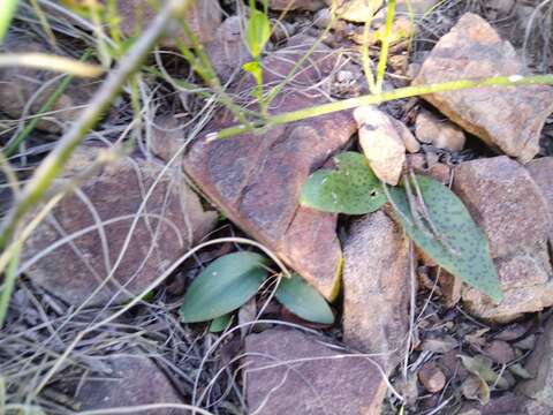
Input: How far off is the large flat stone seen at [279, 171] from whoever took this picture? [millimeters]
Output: 429 mm.
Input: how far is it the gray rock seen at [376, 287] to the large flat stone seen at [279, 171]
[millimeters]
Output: 73 mm.
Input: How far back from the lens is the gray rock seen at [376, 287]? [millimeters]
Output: 420 mm.
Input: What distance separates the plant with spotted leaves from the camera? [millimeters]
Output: 424 mm.
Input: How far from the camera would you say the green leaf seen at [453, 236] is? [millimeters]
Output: 422 mm.
